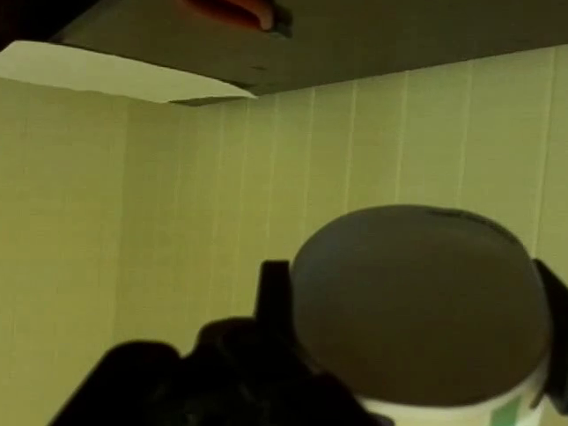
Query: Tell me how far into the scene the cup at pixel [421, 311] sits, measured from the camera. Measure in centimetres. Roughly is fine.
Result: 15 cm
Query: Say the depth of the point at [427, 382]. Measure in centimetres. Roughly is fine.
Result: 13 cm
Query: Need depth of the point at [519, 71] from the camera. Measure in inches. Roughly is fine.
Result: 20 in
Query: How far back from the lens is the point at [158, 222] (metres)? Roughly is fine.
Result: 1.14 m
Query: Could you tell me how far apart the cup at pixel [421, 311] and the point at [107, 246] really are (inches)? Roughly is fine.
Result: 48 in
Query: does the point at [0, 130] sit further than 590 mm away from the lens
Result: Yep
